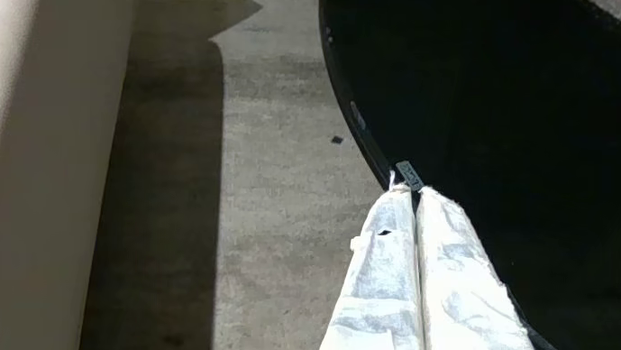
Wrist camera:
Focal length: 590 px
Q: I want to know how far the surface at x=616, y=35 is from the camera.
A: Around 0.506 metres.
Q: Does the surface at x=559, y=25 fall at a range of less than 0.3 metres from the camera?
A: No.
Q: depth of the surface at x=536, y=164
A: Around 0.403 metres.
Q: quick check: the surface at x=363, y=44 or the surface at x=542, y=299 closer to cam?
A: The surface at x=542, y=299.
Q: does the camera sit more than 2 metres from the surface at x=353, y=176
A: No.
